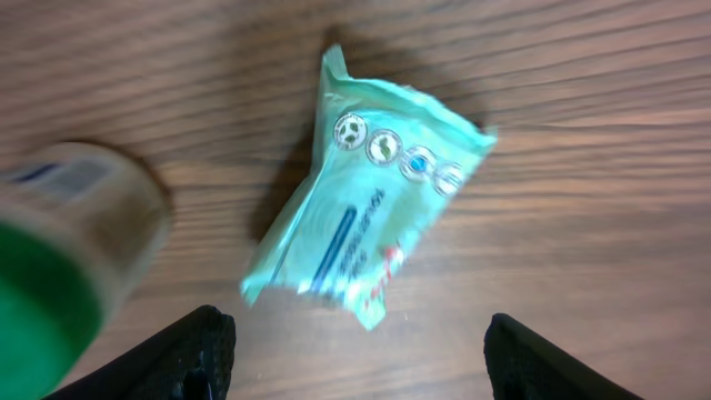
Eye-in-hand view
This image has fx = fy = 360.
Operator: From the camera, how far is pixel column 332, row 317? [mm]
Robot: 223 millimetres
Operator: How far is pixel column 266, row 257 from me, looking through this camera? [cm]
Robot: 16.1 centimetres
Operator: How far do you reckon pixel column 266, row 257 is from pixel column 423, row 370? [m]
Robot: 0.157 metres
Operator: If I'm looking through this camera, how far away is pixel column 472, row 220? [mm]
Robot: 191 millimetres
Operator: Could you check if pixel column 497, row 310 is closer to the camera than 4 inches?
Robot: no
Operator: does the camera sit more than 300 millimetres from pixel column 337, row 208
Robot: no
